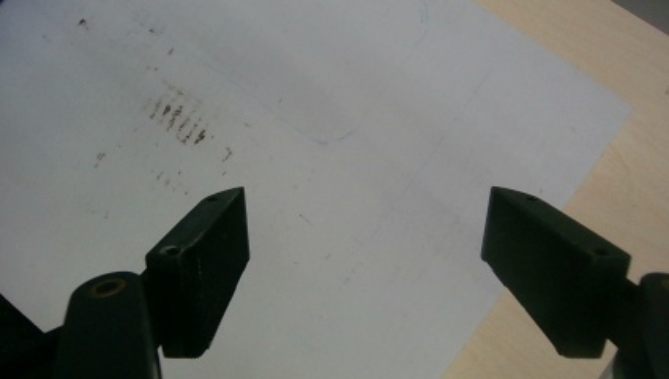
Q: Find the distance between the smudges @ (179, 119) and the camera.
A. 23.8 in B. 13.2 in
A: B
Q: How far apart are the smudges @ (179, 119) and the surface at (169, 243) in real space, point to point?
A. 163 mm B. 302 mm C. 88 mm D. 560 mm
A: B
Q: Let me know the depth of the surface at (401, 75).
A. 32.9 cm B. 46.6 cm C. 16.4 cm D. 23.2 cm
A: A
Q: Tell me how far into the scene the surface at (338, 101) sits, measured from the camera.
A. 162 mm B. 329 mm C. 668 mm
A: B
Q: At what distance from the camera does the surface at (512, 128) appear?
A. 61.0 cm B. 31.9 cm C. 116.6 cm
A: B
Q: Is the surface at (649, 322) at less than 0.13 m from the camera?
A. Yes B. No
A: A
